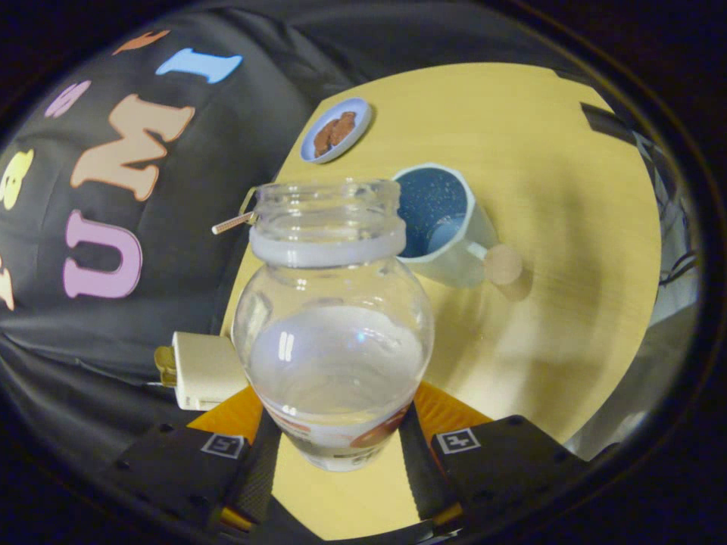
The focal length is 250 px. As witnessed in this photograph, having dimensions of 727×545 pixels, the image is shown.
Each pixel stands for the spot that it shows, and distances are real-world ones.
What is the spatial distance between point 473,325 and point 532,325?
59 mm

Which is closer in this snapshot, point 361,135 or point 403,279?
point 403,279

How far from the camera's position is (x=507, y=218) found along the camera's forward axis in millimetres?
217

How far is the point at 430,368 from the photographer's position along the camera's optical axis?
0.743 feet

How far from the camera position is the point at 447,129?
281 millimetres

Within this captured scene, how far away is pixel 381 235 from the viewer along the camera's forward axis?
0.221ft

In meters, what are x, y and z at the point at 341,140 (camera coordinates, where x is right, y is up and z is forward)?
(-0.036, 0.285, 0.403)

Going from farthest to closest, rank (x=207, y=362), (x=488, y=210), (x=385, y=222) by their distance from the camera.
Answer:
(x=207, y=362) > (x=488, y=210) > (x=385, y=222)

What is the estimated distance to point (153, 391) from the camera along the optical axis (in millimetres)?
490

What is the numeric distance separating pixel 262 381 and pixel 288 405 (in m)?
0.013

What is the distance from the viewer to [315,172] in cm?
47.3

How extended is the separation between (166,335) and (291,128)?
0.800m

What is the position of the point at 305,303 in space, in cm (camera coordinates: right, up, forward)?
(-1.6, -1.0, 6.6)

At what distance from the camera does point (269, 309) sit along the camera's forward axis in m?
0.067

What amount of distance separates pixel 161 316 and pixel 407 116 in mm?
818

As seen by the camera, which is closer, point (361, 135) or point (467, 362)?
point (467, 362)

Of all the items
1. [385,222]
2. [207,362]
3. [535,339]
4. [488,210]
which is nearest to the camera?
[385,222]

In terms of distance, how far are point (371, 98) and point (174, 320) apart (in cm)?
85.6

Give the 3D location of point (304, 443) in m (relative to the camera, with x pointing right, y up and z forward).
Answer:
(-0.023, -0.083, 0.079)

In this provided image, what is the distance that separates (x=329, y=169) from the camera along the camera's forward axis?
0.441 metres

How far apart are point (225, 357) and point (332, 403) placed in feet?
1.497

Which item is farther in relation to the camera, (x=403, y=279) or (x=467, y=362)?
(x=467, y=362)

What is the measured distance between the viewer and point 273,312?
0.218 ft
